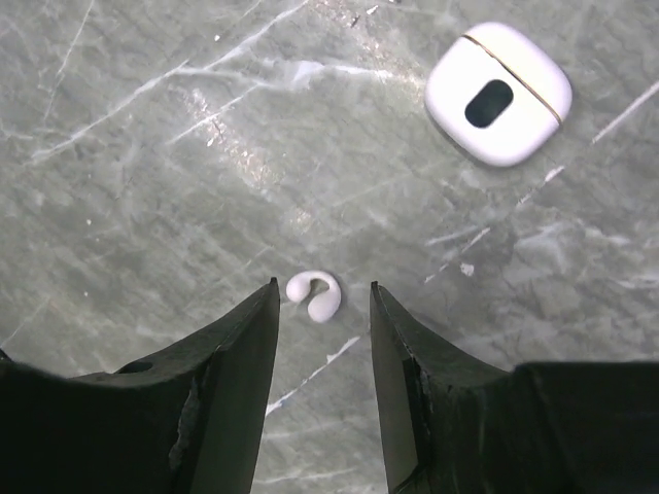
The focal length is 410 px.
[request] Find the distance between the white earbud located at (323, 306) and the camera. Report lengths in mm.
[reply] Approximately 205 millimetres.
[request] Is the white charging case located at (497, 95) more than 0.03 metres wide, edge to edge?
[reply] yes
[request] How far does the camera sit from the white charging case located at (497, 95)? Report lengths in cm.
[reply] 15.4 centimetres or so.
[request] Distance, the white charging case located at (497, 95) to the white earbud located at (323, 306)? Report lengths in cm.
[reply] Roughly 12.3 centimetres.
